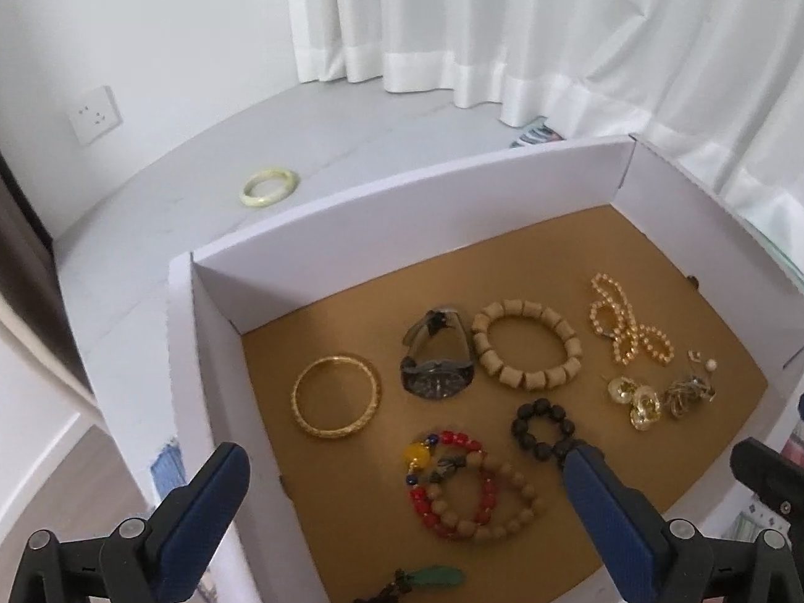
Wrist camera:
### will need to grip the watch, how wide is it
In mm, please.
From the image, the width of the watch is estimated at 51 mm.

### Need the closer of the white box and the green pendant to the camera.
Of the white box and the green pendant, the one in front from the camera's view is the green pendant.

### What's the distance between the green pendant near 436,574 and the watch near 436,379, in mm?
In the real scene, the green pendant near 436,574 and the watch near 436,379 are separated by 129 mm, point to point.

